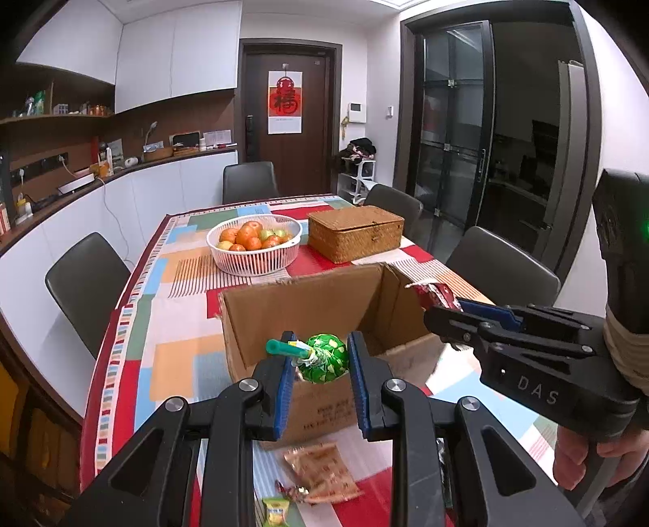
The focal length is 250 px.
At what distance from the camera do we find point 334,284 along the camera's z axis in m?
0.333

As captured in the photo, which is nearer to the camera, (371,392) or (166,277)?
(371,392)

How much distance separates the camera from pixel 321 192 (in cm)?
261.9

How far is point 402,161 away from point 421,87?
670 millimetres

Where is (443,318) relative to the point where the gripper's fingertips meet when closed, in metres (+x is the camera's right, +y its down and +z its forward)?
(0.074, -0.009, 0.006)

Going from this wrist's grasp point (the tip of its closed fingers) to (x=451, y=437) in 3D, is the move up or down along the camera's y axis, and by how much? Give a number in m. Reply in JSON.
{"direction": "down", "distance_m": 0.017}

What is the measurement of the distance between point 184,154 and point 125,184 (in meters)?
0.528

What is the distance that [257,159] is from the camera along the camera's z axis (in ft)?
7.198

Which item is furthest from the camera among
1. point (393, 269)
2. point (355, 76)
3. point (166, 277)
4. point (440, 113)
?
point (355, 76)

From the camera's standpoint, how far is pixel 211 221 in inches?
36.61

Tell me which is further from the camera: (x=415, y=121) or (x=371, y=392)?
(x=415, y=121)

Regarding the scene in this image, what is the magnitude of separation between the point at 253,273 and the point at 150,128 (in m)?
1.995

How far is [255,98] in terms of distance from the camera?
1852 mm

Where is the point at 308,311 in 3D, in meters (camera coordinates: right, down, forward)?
(-0.018, 0.049, 0.338)

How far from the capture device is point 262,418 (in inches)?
2.68

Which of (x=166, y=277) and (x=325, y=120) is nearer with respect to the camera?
(x=166, y=277)

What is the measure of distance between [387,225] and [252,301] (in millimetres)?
491

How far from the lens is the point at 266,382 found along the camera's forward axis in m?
0.084

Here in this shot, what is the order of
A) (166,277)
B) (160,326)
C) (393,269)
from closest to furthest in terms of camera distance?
(393,269) < (160,326) < (166,277)

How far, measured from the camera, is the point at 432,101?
4.585 ft

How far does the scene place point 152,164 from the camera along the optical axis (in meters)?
1.449

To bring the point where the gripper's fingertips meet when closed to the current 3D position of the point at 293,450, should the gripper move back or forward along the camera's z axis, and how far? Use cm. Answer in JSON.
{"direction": "forward", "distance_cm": 10.7}

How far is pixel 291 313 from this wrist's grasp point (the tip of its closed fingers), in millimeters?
202

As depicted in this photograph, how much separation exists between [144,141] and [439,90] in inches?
94.69

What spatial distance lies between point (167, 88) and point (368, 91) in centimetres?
182.6

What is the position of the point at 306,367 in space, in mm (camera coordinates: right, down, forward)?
(-7, 43, 110)

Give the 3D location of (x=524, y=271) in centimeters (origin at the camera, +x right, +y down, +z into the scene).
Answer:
(55.3, -1.1, 51.4)
